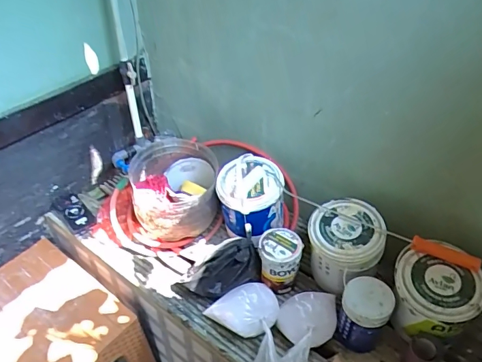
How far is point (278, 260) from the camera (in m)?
1.076
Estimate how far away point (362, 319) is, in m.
0.948
